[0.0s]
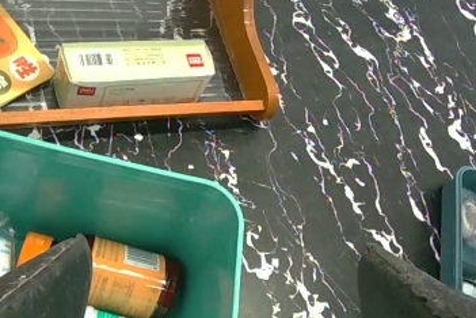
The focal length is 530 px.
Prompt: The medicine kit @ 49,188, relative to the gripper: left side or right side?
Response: Left.

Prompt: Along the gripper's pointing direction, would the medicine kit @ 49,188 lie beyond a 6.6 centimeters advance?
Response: Yes.

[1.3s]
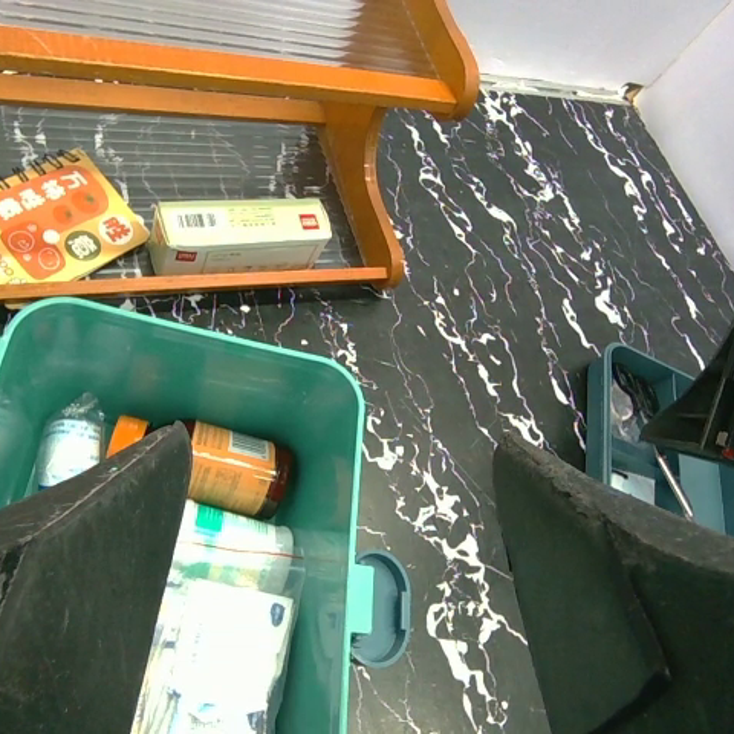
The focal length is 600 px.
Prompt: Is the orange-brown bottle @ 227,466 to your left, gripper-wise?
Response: Yes.

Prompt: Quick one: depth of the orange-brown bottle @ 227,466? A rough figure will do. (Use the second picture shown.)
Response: ~32 centimeters.

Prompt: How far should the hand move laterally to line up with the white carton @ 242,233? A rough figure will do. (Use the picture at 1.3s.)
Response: Left: 7 centimeters.

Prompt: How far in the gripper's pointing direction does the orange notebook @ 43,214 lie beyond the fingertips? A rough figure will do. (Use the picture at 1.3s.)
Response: ~24 centimeters.

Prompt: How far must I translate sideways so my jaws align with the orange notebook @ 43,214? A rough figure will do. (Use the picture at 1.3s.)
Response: Left: 20 centimeters.

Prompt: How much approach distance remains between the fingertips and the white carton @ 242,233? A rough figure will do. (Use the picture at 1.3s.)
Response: ~23 centimeters.

